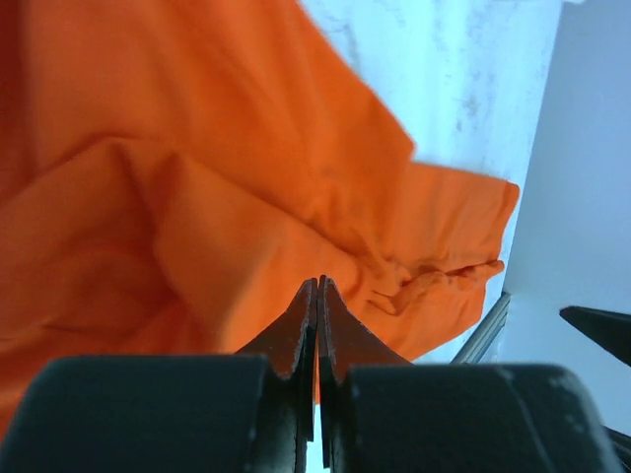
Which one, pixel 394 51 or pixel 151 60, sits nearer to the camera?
pixel 151 60

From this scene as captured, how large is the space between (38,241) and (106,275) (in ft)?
0.087

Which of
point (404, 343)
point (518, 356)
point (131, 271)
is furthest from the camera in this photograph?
point (518, 356)

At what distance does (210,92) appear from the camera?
0.520ft

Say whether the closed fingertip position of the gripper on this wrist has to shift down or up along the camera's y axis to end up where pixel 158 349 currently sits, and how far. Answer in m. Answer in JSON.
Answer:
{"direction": "down", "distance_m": 0.027}

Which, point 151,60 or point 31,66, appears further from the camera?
point 151,60

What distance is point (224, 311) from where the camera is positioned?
157mm

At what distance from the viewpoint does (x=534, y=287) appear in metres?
0.730

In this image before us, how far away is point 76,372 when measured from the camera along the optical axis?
0.108 ft

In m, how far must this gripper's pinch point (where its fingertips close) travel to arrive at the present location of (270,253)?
0.038

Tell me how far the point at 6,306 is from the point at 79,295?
2.2 centimetres

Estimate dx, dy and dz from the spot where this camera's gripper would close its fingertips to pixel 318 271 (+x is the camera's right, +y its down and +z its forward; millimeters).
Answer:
(0, 0, 73)

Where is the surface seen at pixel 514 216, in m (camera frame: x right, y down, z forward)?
(0.310, -0.035, 0.616)

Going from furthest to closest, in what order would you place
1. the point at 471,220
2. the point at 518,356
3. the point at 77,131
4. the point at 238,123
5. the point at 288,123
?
the point at 518,356 > the point at 471,220 > the point at 288,123 > the point at 238,123 > the point at 77,131

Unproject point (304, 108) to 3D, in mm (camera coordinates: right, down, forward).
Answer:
(-9, -66, 196)

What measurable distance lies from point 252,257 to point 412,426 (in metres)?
0.143

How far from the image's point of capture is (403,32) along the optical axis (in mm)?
248

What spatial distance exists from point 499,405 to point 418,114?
0.288 metres

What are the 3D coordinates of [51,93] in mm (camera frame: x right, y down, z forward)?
(-84, -45, 119)

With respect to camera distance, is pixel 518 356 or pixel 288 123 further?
pixel 518 356

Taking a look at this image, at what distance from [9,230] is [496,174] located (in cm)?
48.3

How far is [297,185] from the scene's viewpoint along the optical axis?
204 mm

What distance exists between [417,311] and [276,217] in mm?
237

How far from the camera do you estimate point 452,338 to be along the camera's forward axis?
0.500 metres

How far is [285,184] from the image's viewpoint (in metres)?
0.198

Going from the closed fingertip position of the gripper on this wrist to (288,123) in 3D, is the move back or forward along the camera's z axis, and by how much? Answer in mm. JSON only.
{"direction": "forward", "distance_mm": 43}

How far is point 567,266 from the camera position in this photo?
676mm
